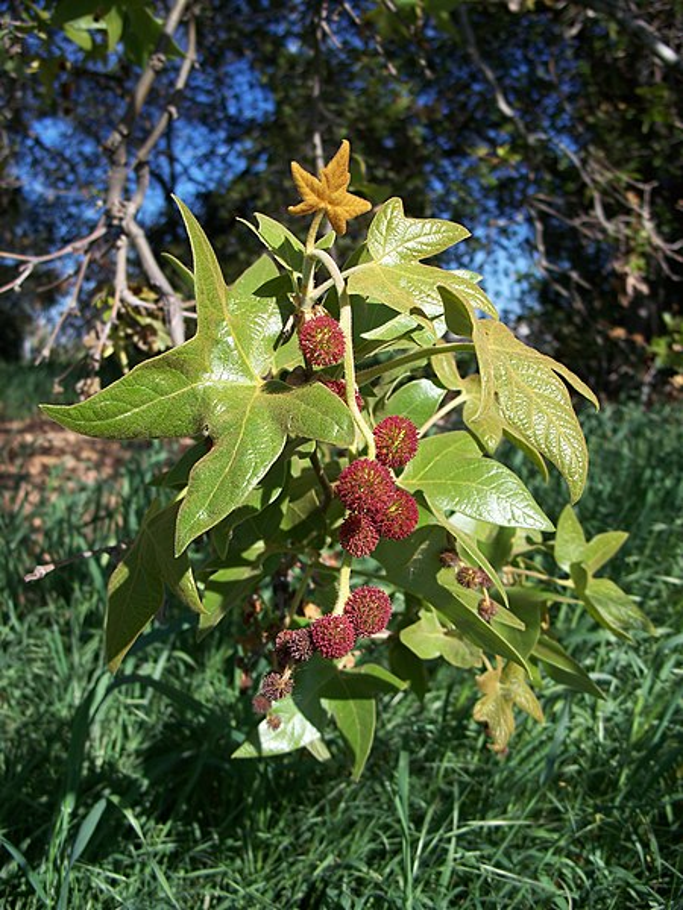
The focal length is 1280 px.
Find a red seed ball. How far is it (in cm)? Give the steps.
Pixel: (366, 487)
Opposite edges: (349, 464), (384, 511)
Size in pixels = sqrt((384 - 349)^2 + (511 - 464)^2) = 59 px
Actual size: about 2.1 cm
Depth = focal length * actual size / size in pixels = 1280 * 2.1 / 59 = 45.6 cm
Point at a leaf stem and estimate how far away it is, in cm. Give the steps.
Pixel: (348, 346)
Opposite edges: (328, 254), (369, 457)
Size in pixels = sqrt((369 - 328)^2 + (457 - 254)^2) = 207 px
Actual size: about 7.8 cm
Depth = focal length * actual size / size in pixels = 1280 * 7.8 / 207 = 48.2 cm
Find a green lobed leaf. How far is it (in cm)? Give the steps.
Pixel: (216, 393)
Opposite edges: (176, 551), (264, 257)
Size in pixels = sqrt((264 - 176)^2 + (551 - 257)^2) = 307 px
Actual size: about 11.3 cm
Depth = focal length * actual size / size in pixels = 1280 * 11.3 / 307 = 47.1 cm
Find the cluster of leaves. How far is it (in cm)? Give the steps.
Pixel: (304, 445)
Opposite edges: (181, 203), (509, 736)
Size in pixels = sqrt((509 - 181)^2 + (736 - 203)^2) = 626 px
Actual size: about 25.6 cm
Depth = focal length * actual size / size in pixels = 1280 * 25.6 / 626 = 52.3 cm
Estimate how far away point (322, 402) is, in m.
0.454
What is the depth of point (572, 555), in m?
0.710
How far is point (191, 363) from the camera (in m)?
0.478
